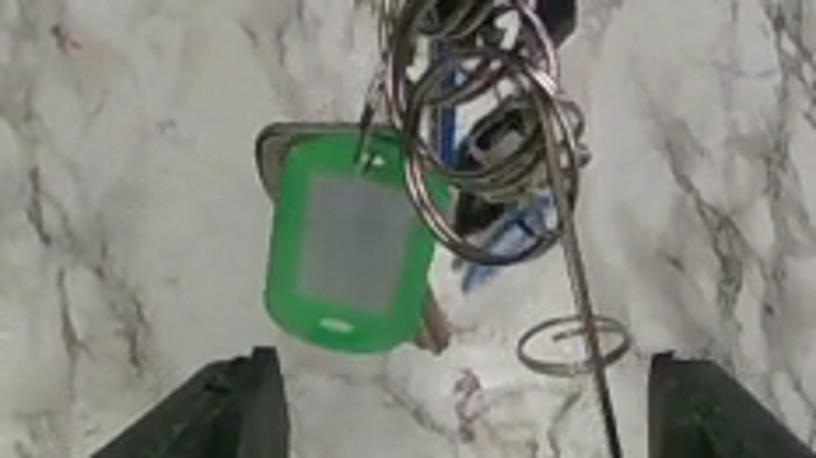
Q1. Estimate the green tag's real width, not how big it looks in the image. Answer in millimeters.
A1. That'd be about 20 mm.

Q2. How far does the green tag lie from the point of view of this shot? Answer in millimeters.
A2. I'd estimate 174 mm.

